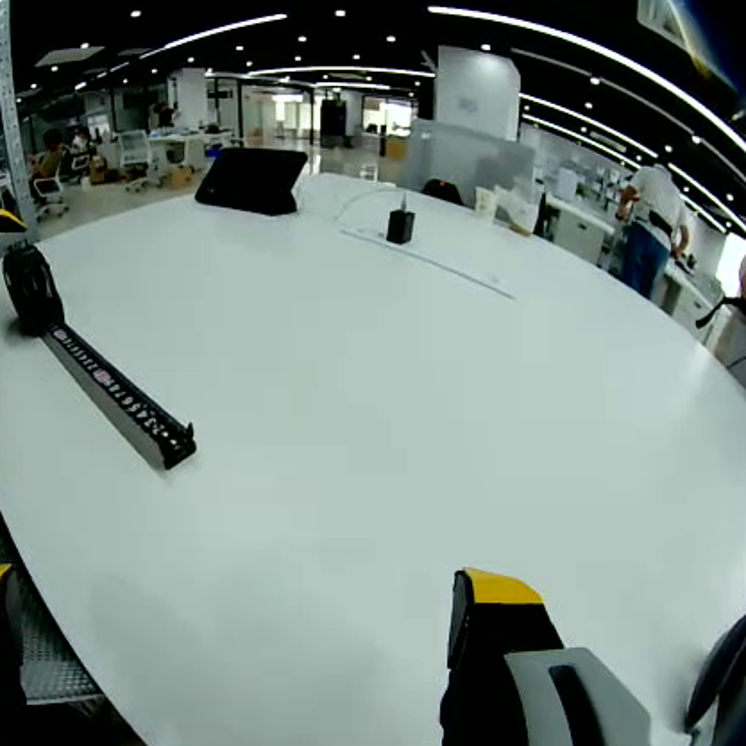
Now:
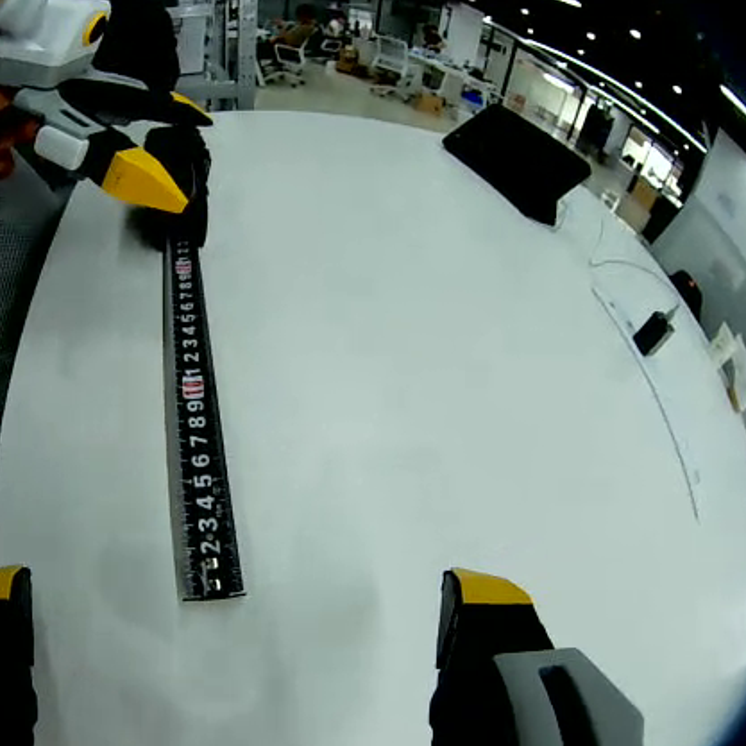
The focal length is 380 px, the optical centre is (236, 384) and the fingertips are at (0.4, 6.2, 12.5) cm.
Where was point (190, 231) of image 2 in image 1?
[54, 313]
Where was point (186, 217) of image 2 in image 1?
[49, 305]
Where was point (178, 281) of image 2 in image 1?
[63, 343]
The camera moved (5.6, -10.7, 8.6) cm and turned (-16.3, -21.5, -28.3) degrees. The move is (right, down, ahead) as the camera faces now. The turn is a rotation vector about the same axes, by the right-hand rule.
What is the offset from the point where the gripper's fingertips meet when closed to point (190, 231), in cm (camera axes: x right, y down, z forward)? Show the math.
Same point in image 1: (54, 313)
Lens distortion: too large to triangulate
Depth by eye ≈ 25.8 cm
Right of the camera ≈ -3.3 cm
Down from the camera ≈ -11.1 cm
Offset = (right, down, depth) − fingertips = (-3.3, -11.1, 25.8) − (0.4, 6.2, 12.5) = (-3.7, -17.3, 13.3) cm
Would the fingertips close on that exact spot? no
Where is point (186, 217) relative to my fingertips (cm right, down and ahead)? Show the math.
Same point in image 1: (49, 305)
Lens distortion: too large to triangulate
Depth by eye ≈ 25.0 cm
Right of the camera ≈ -3.5 cm
Down from the camera ≈ -11.9 cm
Offset = (right, down, depth) − fingertips = (-3.5, -11.9, 25.0) − (0.4, 6.2, 12.5) = (-3.9, -18.1, 12.5) cm
Would the fingertips close on that exact spot? no
